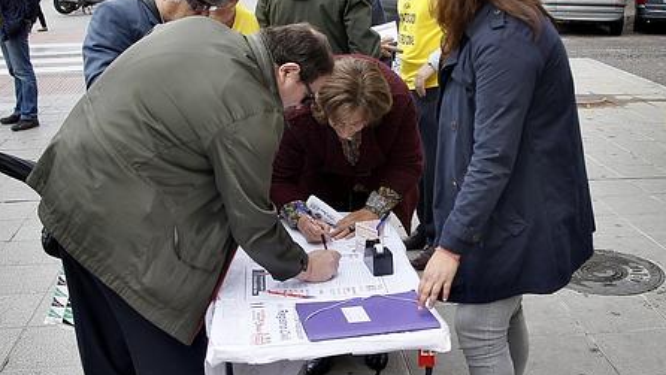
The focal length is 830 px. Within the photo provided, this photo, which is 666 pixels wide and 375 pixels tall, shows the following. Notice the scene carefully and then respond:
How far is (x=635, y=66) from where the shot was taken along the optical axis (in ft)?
40.2

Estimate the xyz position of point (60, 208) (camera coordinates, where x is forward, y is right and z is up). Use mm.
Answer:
(2207, -710, -54)

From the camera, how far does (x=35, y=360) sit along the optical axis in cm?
358

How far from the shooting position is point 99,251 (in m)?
2.19

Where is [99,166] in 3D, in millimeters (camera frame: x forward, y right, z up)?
(2124, -589, 53)

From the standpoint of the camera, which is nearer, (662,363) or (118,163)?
(118,163)

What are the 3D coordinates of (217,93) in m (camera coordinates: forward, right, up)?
(2.02, -0.28, 0.23)

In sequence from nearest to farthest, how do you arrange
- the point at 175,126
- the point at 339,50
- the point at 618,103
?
1. the point at 175,126
2. the point at 339,50
3. the point at 618,103

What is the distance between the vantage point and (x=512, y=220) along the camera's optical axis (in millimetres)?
2310

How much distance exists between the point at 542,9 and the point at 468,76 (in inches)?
11.2

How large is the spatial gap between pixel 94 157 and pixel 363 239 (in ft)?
3.45

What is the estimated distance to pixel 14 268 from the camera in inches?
181

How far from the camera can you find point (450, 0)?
2239 millimetres

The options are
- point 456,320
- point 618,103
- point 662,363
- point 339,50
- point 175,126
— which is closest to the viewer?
point 175,126

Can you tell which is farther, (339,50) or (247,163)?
(339,50)

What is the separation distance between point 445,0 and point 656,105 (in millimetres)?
7383

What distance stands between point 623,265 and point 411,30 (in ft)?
5.65

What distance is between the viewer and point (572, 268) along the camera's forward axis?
2.44 meters

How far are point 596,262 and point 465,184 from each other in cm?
253

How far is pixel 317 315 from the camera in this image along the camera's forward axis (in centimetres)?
227

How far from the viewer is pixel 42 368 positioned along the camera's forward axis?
3.51 meters

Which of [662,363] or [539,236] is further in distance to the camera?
[662,363]

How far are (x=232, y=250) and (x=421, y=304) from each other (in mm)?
547
